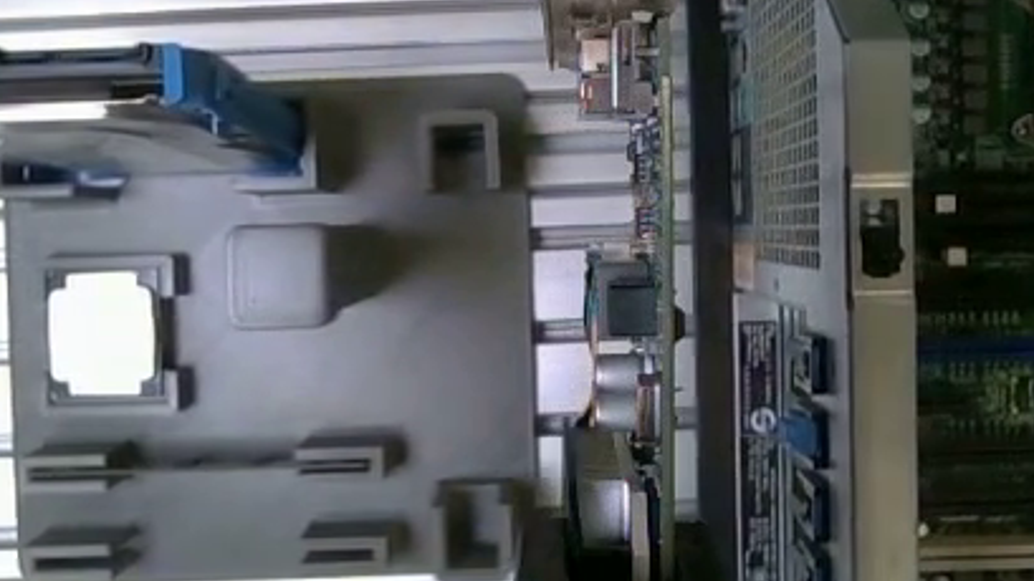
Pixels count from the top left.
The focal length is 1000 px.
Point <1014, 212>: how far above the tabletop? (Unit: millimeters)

24

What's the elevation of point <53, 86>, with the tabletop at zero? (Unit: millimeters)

155

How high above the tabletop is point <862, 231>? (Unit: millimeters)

170

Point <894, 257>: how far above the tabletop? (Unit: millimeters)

171

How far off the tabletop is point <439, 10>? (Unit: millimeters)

0

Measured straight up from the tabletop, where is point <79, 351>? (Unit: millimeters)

22

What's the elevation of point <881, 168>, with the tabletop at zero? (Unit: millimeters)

171

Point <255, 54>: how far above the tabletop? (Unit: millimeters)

0

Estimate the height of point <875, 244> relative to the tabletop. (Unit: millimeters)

171

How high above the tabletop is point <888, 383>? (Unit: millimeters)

171

